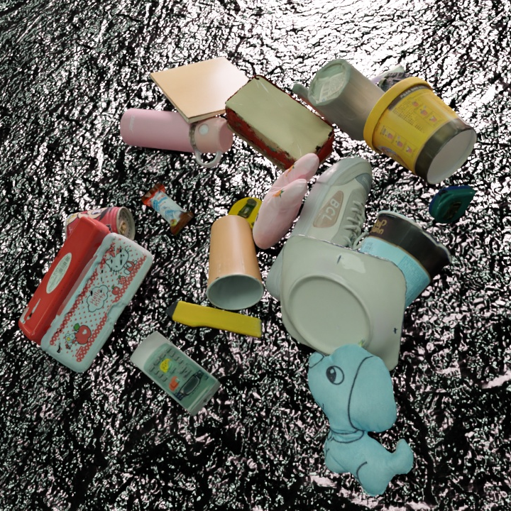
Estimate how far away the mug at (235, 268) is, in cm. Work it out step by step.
Edges: (235, 214), (234, 310)
Actual size ≈ 13.5 cm
Size in the image = √((235 - 234)² + (310 - 214)²) = 96 px
Focal length ≈ 650 px
Depth = focal length · actual size / size in the image = 650 · 13.5 / 96 = 91.4 cm
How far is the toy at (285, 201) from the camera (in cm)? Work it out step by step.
Edges: (304, 155), (262, 249)
Actual size ≈ 14.2 cm
Size in the image = √((304 - 262)² + (249 - 155)²) = 103 px
Depth = focal length · actual size / size in the image = 650 · 14.2 / 103 = 89.6 cm
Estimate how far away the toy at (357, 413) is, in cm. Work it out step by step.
Edges: (337, 348), (379, 494)
Actual size ≈ 17.2 cm
Size in the image = √((379 - 337)² + (494 - 348)²) = 152 px
Depth = focal length · actual size / size in the image = 650 · 17.2 / 152 = 73.6 cm
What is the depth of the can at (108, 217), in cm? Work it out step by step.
Edges: (65, 222), (134, 223)
Actual size ≈ 11.1 cm
Size in the image = √((134 - 65)² + (223 - 222)²) = 69 px
Depth = focal length · actual size / size in the image = 650 · 11.1 / 69 = 104.6 cm
